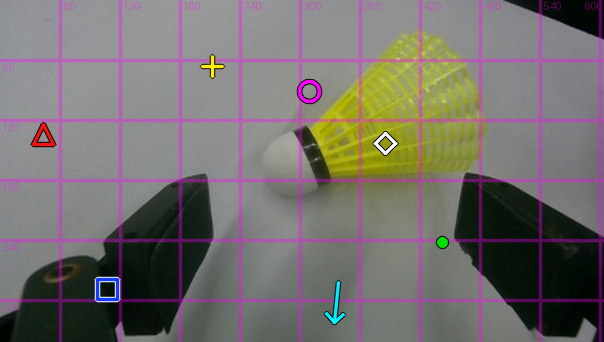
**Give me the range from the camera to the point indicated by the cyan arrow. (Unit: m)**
0.113m

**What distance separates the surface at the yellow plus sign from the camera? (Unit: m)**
0.177m

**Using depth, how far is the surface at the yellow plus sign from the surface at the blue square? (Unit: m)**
0.144m

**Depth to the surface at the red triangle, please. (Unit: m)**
0.136m

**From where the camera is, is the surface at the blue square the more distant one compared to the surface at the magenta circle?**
no

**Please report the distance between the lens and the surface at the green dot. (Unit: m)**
0.138m

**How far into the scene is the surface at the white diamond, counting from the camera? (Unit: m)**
0.121m

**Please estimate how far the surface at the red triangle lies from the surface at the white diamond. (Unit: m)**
0.148m

